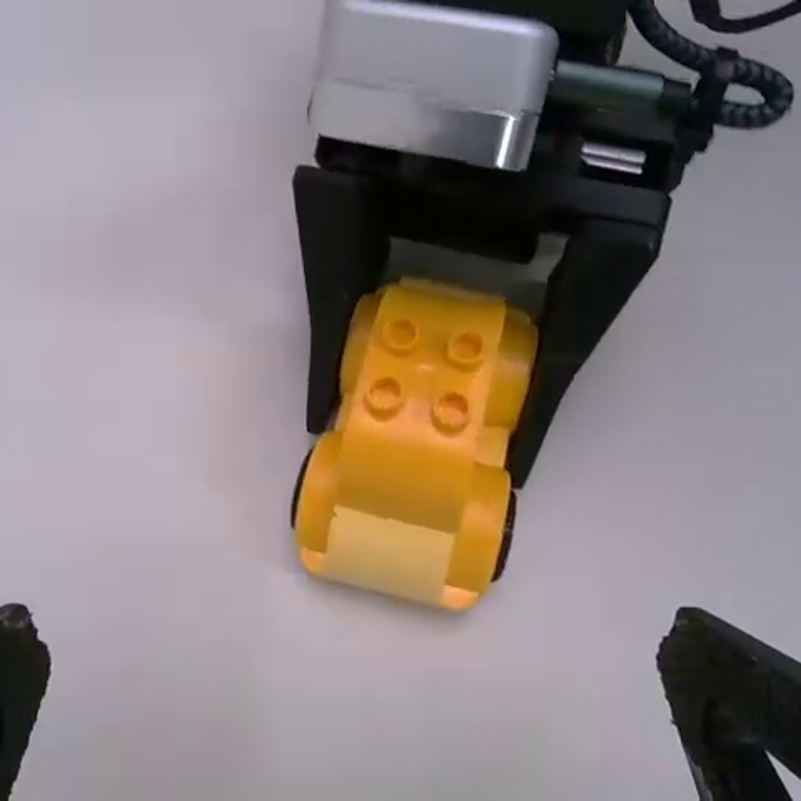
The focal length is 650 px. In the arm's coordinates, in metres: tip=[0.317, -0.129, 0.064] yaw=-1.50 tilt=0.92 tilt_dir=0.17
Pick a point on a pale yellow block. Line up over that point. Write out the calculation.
Pale yellow block: pixel (384, 554)
Going straight down, the gripper lands at: (398, 683)
Error right in the picture: about 0.000 m
Error up in the picture: about 0.031 m
Picture right, in the arm's axes = (cos(yaw), sin(yaw)) = (cos(-1.50), sin(-1.50)) = (0.071, -0.997)
Picture up, in the arm's axes = (-sin(yaw), cos(yaw)) = (0.997, 0.071)
Move = error right * picture right + error up * picture up = 0.000 * (0.071, -0.997) + 0.031 * (0.997, 0.071) = (0.031, 0.002) m
Target = tip + move = (0.317, -0.129) + (0.031, 0.002) = (0.348, -0.127) m
Length of the move = sqrt(0.031^2 + 0.002^2) = 0.031 m
Lined up to begin with (within 0.02 m)? 0.031 >= 0.02, so no
